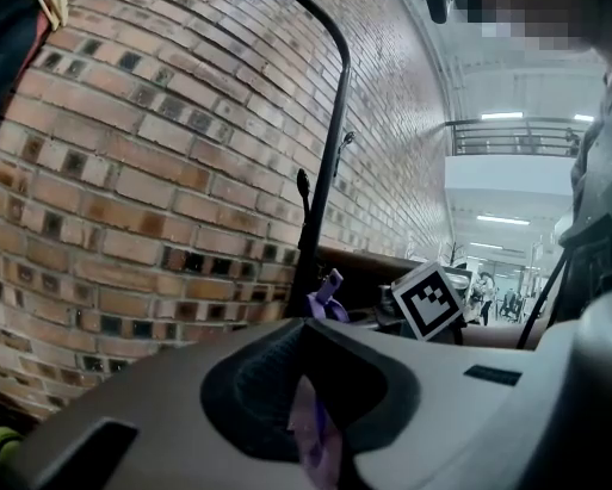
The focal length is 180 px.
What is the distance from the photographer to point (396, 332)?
0.178 m

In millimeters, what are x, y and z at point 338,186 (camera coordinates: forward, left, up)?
(663, -125, 225)

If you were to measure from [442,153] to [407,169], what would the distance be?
79.83 inches

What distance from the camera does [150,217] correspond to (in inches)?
11.75

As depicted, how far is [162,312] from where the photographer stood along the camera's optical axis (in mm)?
343

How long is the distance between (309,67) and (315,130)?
24.7 centimetres

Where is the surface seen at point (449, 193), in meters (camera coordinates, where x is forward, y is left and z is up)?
(2.757, -2.677, 0.914)

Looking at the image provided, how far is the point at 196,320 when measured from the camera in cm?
39.9

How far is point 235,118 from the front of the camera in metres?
0.365

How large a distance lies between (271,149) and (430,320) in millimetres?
500

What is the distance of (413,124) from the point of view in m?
1.210

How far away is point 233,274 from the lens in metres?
0.447

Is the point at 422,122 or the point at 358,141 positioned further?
the point at 422,122

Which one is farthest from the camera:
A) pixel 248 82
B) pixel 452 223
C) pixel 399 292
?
pixel 452 223

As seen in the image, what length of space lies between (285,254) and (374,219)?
1.869 ft

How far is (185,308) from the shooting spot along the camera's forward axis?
37.7cm

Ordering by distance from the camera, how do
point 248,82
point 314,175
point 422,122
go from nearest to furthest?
point 248,82 < point 314,175 < point 422,122

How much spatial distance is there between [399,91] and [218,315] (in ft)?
5.538

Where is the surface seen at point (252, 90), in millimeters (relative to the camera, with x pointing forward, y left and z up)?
(369, 144, 409)

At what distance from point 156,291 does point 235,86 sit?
1.730 ft

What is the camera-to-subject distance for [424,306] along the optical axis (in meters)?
0.167

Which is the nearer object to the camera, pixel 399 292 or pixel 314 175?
pixel 399 292

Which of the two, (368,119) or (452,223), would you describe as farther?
(452,223)
